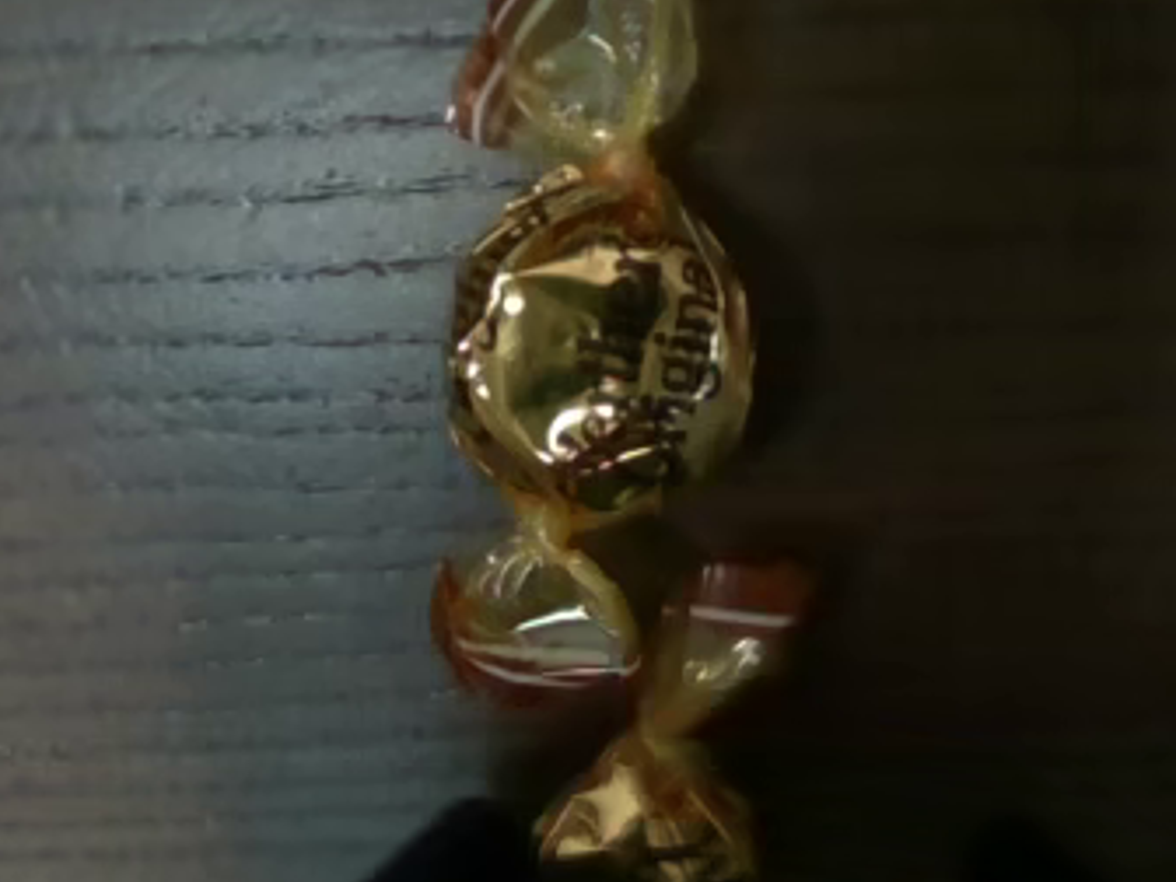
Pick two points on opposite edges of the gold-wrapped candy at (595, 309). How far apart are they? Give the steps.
True size ≈ 2.0 cm
Edges: (456, 305), (746, 315)
Apparent size = sqrt((746 - 456)^2 + (315 - 305)^2) = 290 px
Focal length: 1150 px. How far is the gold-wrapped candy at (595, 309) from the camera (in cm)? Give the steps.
Distance from the camera = focal length * true size / apparent size = 1150 * 2.0 / 290 = 7.9 cm
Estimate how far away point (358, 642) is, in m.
0.094
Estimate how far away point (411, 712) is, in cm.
9.5
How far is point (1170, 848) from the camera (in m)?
0.098
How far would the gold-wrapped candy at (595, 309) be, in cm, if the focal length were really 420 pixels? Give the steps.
Distance from the camera = focal length * true size / apparent size = 420 * 2.0 / 290 = 2.9 cm
